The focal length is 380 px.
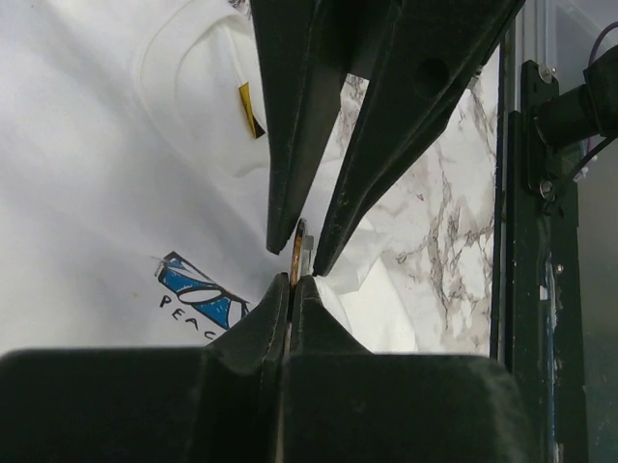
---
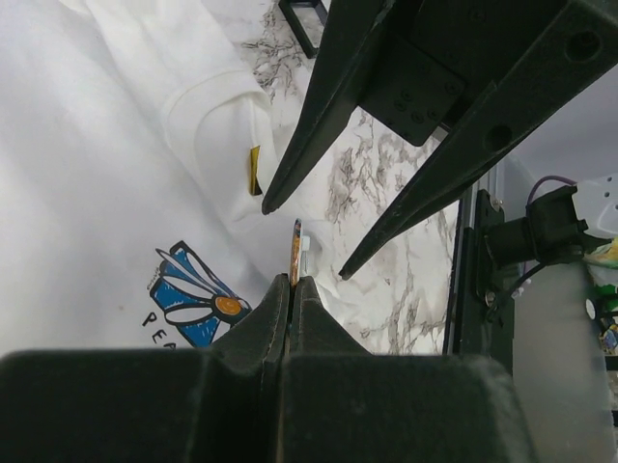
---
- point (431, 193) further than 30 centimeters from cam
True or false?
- False.
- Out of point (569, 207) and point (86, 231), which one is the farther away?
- Point (569, 207).
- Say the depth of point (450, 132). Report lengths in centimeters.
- 13.8 centimeters.
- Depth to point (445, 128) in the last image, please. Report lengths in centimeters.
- 17.4 centimeters.
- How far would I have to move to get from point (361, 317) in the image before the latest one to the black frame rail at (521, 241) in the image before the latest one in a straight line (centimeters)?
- 25.2 centimeters.
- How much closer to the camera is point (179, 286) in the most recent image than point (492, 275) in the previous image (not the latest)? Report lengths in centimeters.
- 13.8 centimeters.
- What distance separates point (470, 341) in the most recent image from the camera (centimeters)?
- 47.7 centimeters.
